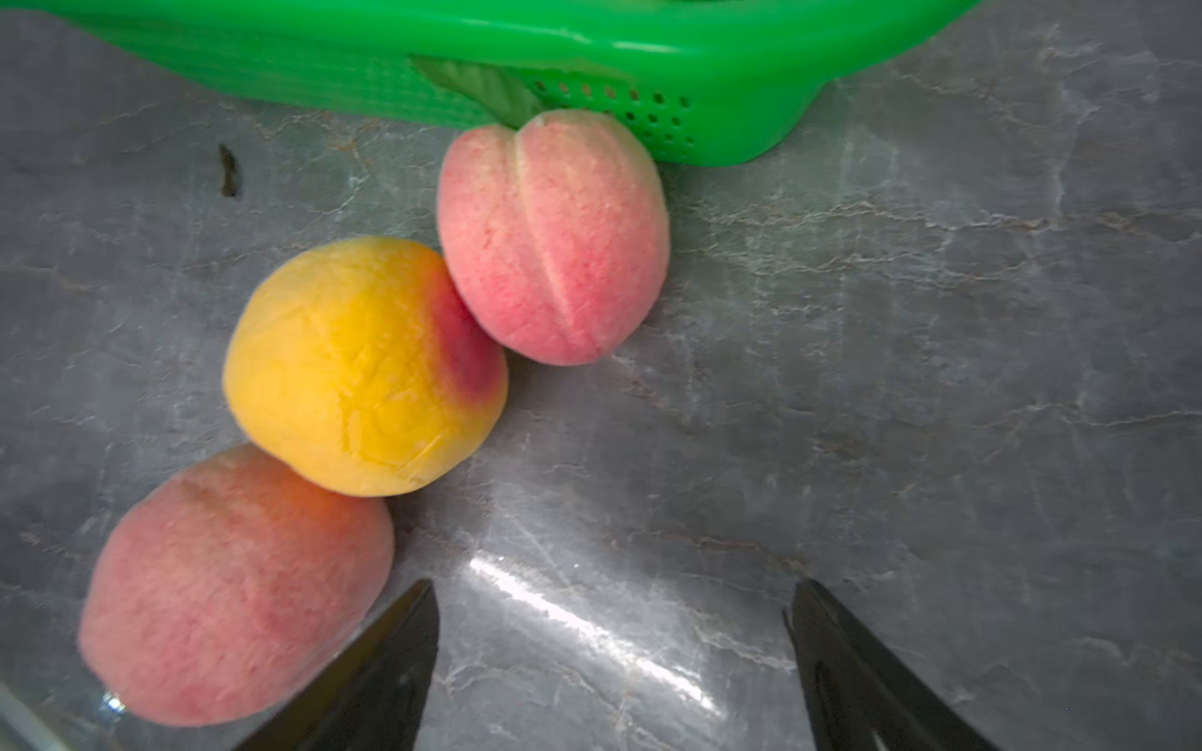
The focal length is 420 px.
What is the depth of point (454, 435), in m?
0.130
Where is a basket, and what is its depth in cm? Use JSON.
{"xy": [661, 51], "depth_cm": 7.9}
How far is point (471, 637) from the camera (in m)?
0.168
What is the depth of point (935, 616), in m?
0.139
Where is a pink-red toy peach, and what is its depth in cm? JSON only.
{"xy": [553, 214], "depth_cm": 11.2}
